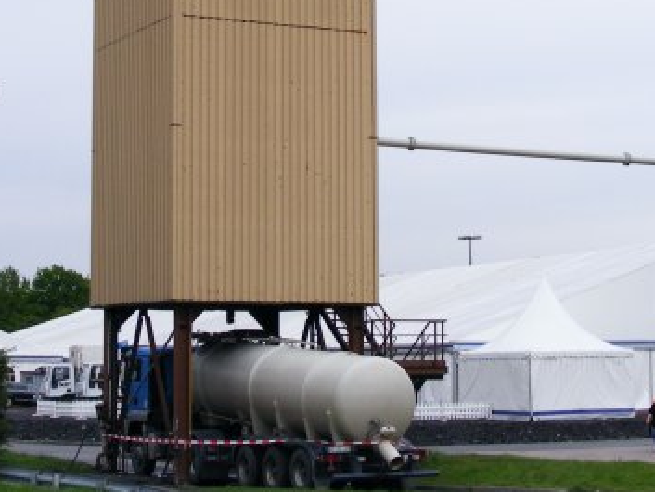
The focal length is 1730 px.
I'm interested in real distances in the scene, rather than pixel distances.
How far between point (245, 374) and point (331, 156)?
206 inches

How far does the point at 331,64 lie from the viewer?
38784 millimetres

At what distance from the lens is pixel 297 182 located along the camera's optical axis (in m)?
38.5

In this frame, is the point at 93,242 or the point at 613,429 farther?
the point at 613,429

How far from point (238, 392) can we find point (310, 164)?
530 centimetres

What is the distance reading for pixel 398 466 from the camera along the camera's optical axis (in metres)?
34.5

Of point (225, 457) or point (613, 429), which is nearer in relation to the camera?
point (225, 457)

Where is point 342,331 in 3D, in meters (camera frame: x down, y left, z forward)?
(2.20, -0.38, 45.09)

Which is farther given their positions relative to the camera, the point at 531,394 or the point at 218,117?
the point at 531,394

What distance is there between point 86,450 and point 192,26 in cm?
1784

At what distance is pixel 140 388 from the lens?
135ft

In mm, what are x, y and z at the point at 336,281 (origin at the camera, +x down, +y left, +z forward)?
(790, -205, 39185)

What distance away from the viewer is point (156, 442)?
38.5m

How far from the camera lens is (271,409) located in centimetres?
3690

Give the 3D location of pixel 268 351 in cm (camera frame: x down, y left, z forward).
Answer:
(230, 130, 3797)

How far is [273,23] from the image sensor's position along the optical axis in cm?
3802

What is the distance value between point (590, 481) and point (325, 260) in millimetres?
9504

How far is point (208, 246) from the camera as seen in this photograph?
3729 centimetres

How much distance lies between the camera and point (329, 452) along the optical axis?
113 ft

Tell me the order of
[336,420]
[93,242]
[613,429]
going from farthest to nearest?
[613,429], [93,242], [336,420]

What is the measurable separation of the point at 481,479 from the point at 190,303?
7.48 meters

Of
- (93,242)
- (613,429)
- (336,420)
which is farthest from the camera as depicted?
(613,429)

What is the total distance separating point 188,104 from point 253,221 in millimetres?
2999
